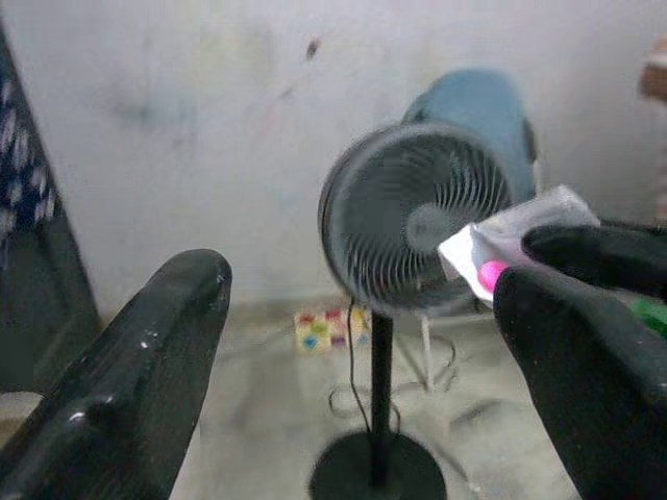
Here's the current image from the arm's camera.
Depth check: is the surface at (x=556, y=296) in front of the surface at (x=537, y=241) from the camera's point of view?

yes

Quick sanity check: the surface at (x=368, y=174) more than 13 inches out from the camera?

yes

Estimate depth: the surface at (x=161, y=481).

roughly 2.7 inches

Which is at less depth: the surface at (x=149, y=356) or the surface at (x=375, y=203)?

the surface at (x=149, y=356)

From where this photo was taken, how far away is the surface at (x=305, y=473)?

roughly 35.7 inches

